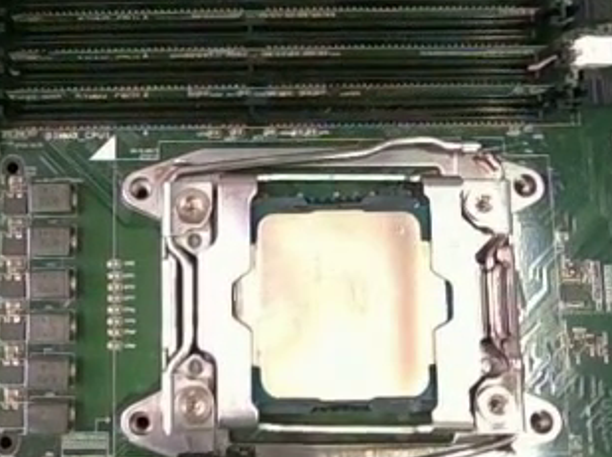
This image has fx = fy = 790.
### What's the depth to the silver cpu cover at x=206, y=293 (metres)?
0.184

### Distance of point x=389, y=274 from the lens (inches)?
7.4

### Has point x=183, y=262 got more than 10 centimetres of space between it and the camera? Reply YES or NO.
YES

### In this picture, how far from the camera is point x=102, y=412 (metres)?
0.183

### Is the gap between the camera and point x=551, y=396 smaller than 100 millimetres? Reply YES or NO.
NO

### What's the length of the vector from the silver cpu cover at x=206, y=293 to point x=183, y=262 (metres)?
0.009

